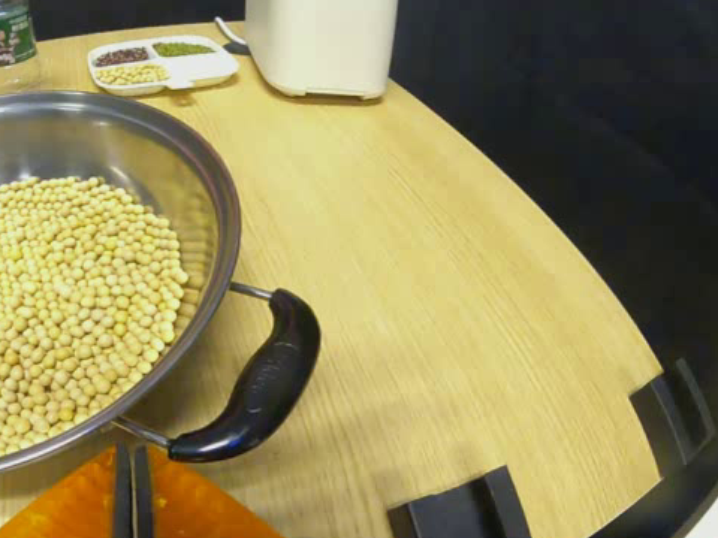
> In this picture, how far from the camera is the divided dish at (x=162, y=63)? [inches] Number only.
17.1
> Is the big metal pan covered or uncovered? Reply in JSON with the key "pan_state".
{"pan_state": "uncovered"}
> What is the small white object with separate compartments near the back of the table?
It is a divided dish holding different kinds of beans.
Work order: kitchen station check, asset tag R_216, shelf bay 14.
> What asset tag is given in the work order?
R_216
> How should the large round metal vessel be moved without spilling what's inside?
Hold it by the handles and keep it level.
